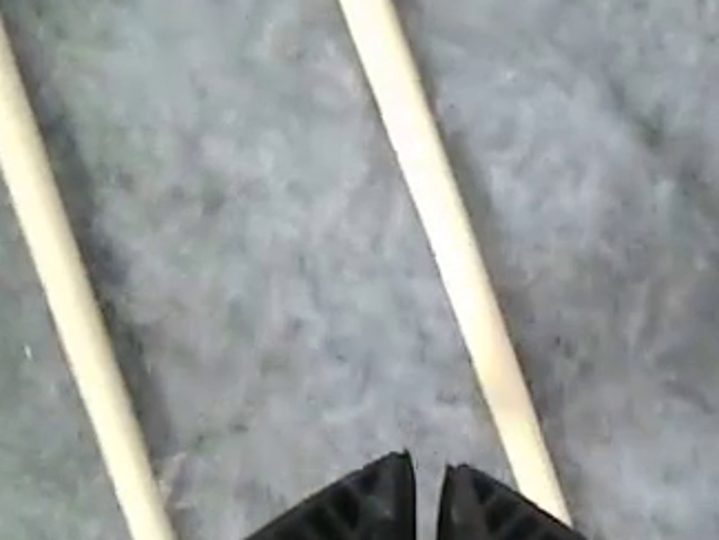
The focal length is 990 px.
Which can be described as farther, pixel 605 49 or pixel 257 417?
pixel 257 417

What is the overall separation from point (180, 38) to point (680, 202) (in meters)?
0.070

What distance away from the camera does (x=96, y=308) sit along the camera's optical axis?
15.1 centimetres

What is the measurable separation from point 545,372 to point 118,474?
6.7 centimetres

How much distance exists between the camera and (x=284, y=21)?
0.442 feet

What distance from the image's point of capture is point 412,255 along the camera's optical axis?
142 millimetres

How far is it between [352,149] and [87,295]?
45 mm

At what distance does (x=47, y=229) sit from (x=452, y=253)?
5.7cm

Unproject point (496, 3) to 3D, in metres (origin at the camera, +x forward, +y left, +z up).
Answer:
(0.131, -0.018, 0.035)

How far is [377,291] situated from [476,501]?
39 millimetres

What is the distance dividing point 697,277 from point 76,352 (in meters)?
0.091

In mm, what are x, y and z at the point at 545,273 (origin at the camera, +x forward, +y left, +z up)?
(140, -26, 0)

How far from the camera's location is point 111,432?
156 mm

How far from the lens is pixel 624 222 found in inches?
5.37

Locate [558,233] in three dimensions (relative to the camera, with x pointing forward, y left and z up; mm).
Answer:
(138, -28, 5)

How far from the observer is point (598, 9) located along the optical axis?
0.129 m

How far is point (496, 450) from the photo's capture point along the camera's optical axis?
5.86 inches

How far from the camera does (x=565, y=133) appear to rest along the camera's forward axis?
13.4 centimetres

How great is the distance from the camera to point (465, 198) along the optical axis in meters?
0.138
